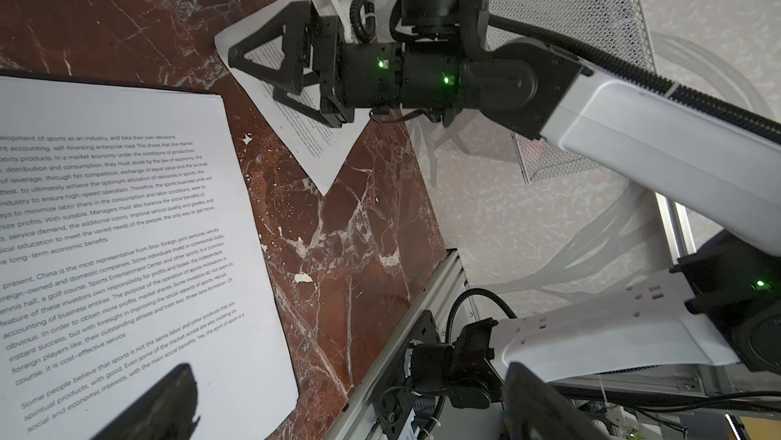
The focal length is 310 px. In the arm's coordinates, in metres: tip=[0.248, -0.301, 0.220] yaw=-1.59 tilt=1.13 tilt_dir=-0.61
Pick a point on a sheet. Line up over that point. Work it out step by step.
Sheet: pixel (79, 223)
Going straight down, the gripper lands at: (117, 359)
Error right in the image ≈ -0.042 m
Error up in the image ≈ 0.080 m
Image right, in the arm's axes = (cos(yaw), sin(yaw)) = (cos(-1.59), sin(-1.59)) = (-0.019, -1.000)
Image up, in the arm's axes = (-sin(yaw), cos(yaw)) = (1.000, -0.019)
Move = error right × image right + error up × image up = -0.042 × (-0.019, -1.000) + 0.080 × (1.000, -0.019) = (0.081, 0.040) m
Target = tip + move = (0.248, -0.301) + (0.081, 0.040) = (0.329, -0.261) m
Distance to move = √(0.081² + 0.040²) = 0.090 m
Lined up before the move (within 0.02 m)? 0.090 ≥ 0.02, so no
